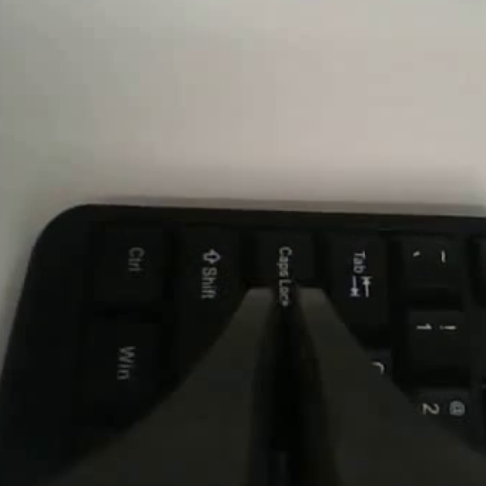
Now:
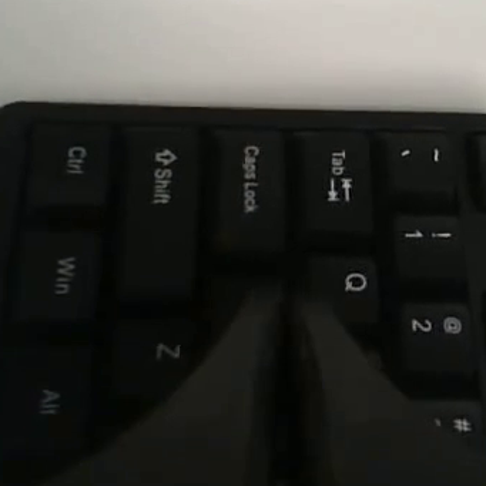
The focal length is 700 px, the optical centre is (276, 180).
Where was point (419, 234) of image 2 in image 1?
[429, 326]
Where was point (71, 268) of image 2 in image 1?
[131, 356]
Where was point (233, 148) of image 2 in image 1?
[269, 249]
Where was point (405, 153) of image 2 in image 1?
[416, 254]
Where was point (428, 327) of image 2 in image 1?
[436, 409]
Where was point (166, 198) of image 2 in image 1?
[212, 294]
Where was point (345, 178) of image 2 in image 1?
[365, 276]
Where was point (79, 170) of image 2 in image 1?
[138, 268]
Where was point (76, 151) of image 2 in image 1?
[135, 251]
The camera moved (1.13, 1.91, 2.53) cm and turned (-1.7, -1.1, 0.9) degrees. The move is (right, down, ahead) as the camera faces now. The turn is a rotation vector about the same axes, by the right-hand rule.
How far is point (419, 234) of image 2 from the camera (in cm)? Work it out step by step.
Match in image 1: (429, 326)
Lens distortion: small
With the camera's turn undone = (429, 326) rotated by (1.7, 1.1, -0.9) degrees = (444, 303)
Parallax in y = 303 - 234 = 69 px
Pixels from centre = 303 - 180 = 123 px
Depth = (focal length * move down - pixels from centre * move ahead) / parallax = (700 * 1.91 - 123 * 2.53) / 69 = (1337 - 311.19) / 69 = 1025.81 / 69 = 14.9 cm
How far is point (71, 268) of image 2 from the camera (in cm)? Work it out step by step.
Match in image 1: (131, 356)
Lens distortion: small
With the camera's turn undone = (131, 356) rotated by (1.7, 1.1, -0.9) degrees = (149, 336)
Parallax in x = 149 - 71 = 78 px
Pixels from centre = 149 - 276 = -127 px
Depth = (focal length * move right - pixels from centre * move ahead) / parallax = (700 * 1.13 - (-127) * 2.53) / 78 = (791 - (-321.31)) / 78 = 1112.31 / 78 = 14.3 cm
